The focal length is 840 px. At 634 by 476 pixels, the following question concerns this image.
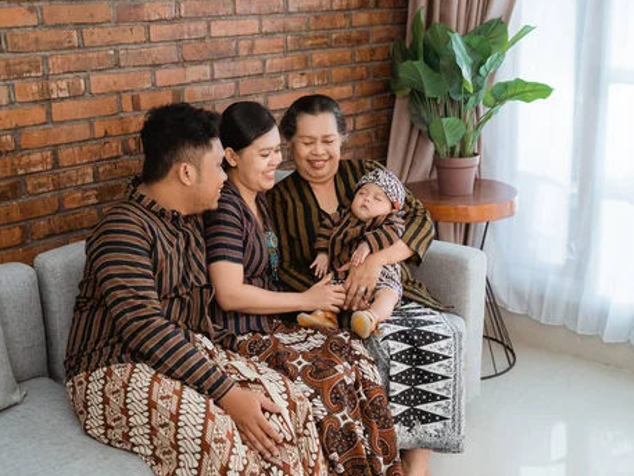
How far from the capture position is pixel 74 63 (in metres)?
2.50

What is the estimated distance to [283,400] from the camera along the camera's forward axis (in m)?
2.11

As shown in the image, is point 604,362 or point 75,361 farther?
point 604,362

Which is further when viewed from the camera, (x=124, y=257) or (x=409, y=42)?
(x=409, y=42)

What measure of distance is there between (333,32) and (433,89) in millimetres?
484

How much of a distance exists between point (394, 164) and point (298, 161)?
0.96m

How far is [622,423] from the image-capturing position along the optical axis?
3.00 metres

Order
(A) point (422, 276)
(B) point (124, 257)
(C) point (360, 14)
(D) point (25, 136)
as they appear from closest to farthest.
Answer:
(B) point (124, 257), (D) point (25, 136), (A) point (422, 276), (C) point (360, 14)

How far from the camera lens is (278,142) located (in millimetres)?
2542

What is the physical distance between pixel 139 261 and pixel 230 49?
1.14 meters

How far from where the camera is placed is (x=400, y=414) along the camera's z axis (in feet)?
8.09

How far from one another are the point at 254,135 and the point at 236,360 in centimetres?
68

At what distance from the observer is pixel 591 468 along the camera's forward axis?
8.94ft

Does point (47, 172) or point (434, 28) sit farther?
point (434, 28)

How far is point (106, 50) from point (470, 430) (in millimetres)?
1770

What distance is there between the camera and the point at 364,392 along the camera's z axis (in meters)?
2.32

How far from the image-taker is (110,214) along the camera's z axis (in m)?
2.15

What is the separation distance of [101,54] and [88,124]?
216 mm

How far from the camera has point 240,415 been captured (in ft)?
6.61

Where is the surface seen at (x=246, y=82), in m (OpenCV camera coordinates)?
(-0.26, -0.56, 3.03)

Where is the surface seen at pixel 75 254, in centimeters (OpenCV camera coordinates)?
(-68, 5, 236)

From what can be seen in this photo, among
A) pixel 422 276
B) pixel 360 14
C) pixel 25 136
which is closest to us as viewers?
pixel 25 136

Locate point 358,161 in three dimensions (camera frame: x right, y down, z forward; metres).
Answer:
(0.14, -0.26, 2.89)
